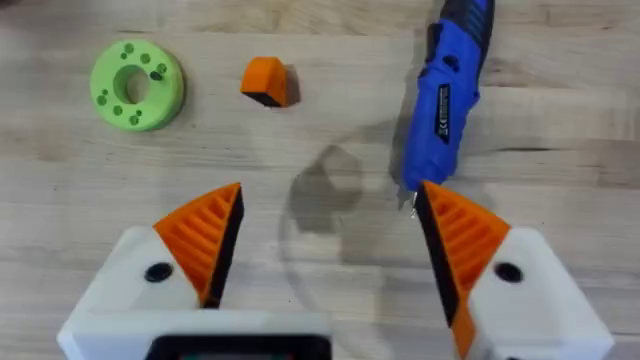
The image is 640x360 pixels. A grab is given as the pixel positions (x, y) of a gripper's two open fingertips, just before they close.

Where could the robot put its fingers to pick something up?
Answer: [[141, 86], [155, 34]]

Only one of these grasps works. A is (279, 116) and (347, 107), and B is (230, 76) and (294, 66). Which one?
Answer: B

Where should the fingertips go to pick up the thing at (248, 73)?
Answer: [[236, 77], [287, 76]]

